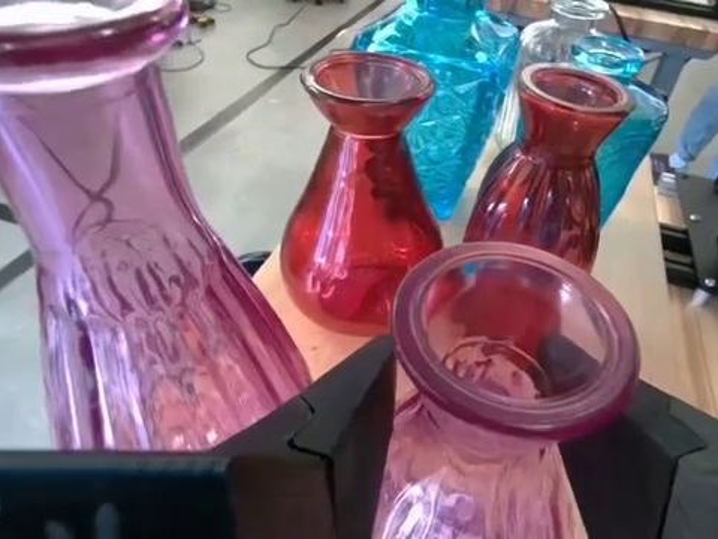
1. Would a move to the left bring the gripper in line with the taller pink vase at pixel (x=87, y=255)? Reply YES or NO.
YES.
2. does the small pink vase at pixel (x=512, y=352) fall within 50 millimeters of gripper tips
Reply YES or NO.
YES.
